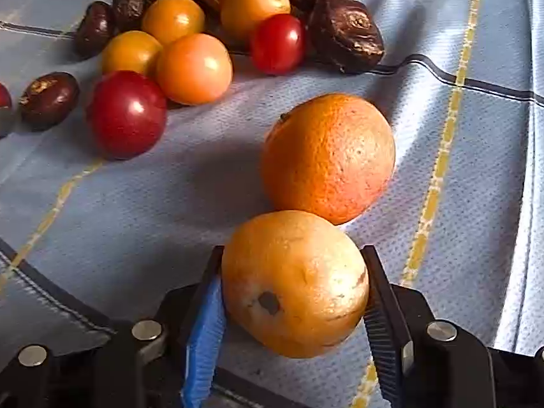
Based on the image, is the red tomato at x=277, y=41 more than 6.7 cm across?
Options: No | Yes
No
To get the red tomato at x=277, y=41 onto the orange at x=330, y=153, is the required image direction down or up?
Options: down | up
down
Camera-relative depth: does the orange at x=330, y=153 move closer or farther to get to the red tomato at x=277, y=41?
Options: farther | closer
farther
